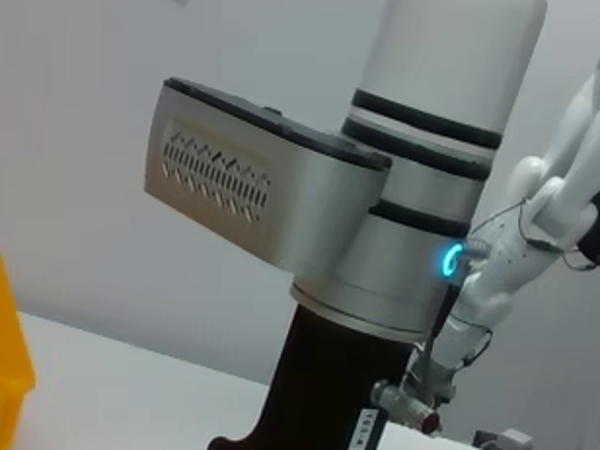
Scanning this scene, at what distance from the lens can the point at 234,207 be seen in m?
0.417

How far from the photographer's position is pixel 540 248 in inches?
77.87

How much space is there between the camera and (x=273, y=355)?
0.903 meters

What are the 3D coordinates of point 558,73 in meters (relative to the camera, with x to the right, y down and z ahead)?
(0.540, -0.319, 2.542)

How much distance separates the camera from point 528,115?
256.1 centimetres

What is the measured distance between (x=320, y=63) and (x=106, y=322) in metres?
0.257

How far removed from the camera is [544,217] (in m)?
1.974

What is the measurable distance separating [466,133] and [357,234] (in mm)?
53

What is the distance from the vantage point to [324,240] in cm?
40.6

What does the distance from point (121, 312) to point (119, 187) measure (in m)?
0.097

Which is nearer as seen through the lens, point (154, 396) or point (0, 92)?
point (154, 396)

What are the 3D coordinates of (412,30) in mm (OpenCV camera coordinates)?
(40, -69, 427)

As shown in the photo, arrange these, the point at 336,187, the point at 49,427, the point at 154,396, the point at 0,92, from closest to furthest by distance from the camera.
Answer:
the point at 336,187 < the point at 49,427 < the point at 154,396 < the point at 0,92

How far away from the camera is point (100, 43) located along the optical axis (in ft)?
2.877

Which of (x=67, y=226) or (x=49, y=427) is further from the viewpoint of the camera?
(x=67, y=226)

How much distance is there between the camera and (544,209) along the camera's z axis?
1.975m

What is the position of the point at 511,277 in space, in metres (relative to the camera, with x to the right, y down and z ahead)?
(0.352, 0.088, 2.004)

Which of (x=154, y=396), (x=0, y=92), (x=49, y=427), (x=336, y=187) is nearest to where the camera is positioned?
(x=336, y=187)

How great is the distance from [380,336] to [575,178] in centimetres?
158.6

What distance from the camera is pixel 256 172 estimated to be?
1.343 feet

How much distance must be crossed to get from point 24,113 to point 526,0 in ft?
1.786

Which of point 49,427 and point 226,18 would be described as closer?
point 49,427

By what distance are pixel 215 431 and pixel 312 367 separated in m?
0.316
